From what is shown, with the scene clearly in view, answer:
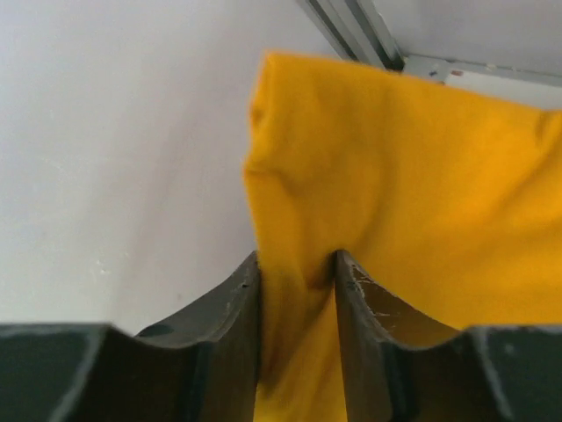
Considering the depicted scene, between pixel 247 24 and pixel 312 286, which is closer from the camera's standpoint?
pixel 312 286

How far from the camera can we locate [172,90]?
0.693ft

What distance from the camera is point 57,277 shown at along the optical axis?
20.2 cm

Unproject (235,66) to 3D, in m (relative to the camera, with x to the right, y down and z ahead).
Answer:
(-0.028, -0.090, 0.236)

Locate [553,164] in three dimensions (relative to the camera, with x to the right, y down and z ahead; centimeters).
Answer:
(14.0, -2.4, 18.4)

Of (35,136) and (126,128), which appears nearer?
(35,136)

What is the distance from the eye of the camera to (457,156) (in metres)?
0.19

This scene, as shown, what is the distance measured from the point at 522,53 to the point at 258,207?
0.22 m

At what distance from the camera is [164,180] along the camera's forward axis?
22.8 cm

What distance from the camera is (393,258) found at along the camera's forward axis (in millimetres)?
188

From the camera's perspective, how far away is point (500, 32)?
0.23 m

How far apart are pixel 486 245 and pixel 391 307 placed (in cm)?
13.5

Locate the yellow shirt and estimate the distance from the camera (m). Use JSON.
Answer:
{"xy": [474, 201], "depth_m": 0.191}

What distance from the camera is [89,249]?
20.9cm

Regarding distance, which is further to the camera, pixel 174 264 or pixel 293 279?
pixel 174 264

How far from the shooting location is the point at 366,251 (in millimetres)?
182

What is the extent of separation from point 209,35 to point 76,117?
0.09m

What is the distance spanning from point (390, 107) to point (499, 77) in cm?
13.6
